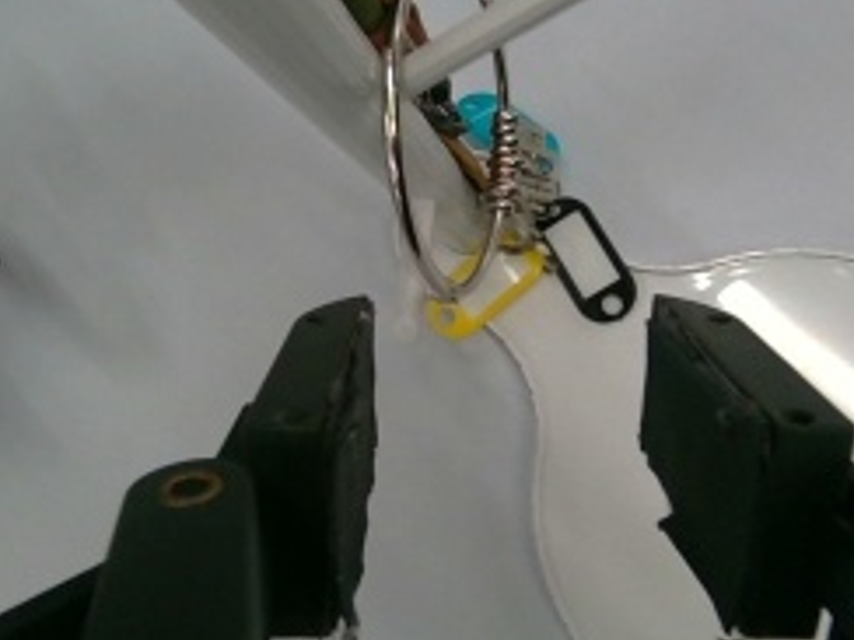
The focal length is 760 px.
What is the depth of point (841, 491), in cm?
7.2
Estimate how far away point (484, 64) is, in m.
0.300
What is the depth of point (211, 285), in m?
0.318
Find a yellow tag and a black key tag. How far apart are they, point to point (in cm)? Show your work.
Yellow tag: pixel (516, 271), depth ~ 27.9 cm
Black key tag: pixel (593, 274), depth ~ 27.5 cm
Gap across the image ~ 2.7 cm
Depth gap = 27.9 - 27.5 = 0.4 cm
Total distance = sqrt(gap across the image**2 + depth gap**2) = sqrt(2.7**2 + 0.4**2) = 2.7 cm
